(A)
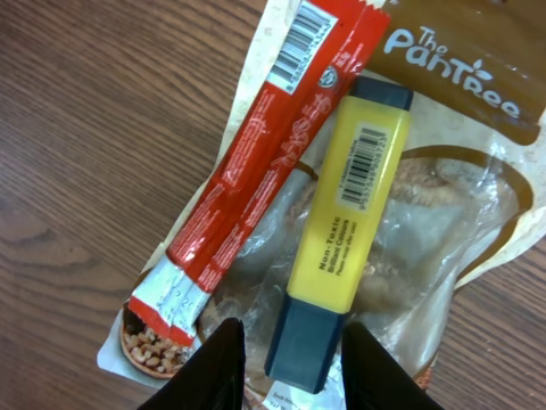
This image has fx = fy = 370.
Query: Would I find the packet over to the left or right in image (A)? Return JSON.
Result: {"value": "right"}
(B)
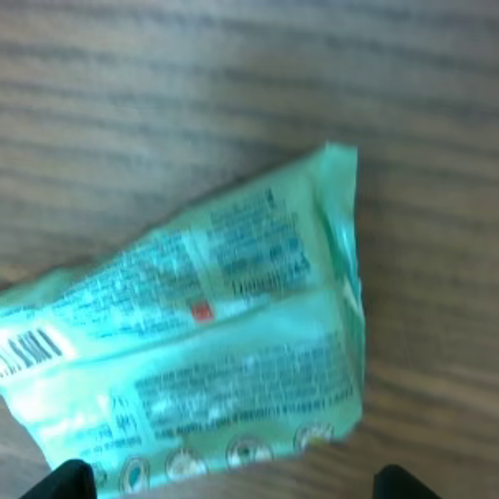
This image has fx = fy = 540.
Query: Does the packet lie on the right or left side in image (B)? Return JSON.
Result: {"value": "left"}
